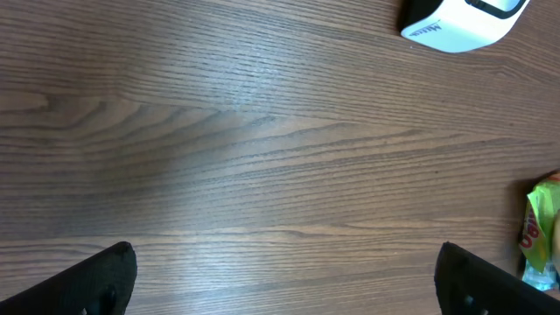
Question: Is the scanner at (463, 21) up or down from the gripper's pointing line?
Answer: up

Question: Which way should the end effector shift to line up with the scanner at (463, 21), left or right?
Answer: right

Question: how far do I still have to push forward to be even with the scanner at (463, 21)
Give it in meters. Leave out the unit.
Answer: 0.211

